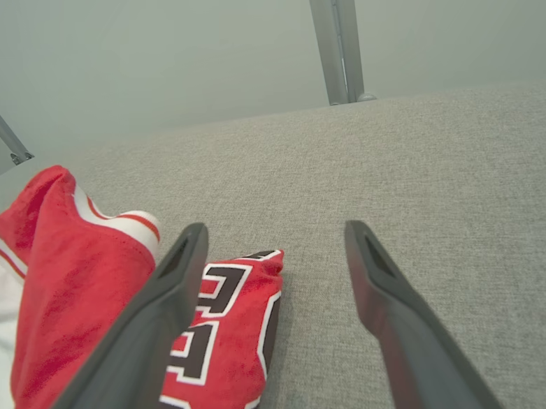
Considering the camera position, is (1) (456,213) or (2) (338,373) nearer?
(2) (338,373)

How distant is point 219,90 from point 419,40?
39.8 cm

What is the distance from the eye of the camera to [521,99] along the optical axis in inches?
11.73

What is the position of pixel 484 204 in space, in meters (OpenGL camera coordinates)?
(0.126, 0.000, -0.206)

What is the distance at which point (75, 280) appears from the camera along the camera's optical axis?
0.145 m

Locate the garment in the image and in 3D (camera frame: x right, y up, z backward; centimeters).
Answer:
(54, 303), at (-9.0, -4.1, -13.9)

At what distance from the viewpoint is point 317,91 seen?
2.262ft

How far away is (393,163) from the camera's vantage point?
25.8 cm

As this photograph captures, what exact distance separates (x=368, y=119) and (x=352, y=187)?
0.117 metres

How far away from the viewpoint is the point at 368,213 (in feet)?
0.737

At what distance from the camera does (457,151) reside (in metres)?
0.251

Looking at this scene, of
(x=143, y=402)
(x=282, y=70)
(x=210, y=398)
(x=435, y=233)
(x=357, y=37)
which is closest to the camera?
(x=143, y=402)

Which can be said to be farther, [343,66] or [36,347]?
[343,66]

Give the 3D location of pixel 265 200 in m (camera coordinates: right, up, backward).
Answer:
(-0.005, 0.003, -0.263)

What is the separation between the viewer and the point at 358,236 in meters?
0.099

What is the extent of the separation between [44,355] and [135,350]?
0.321ft

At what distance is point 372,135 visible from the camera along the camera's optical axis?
0.302 metres

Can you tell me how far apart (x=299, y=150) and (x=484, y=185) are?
14.9 centimetres
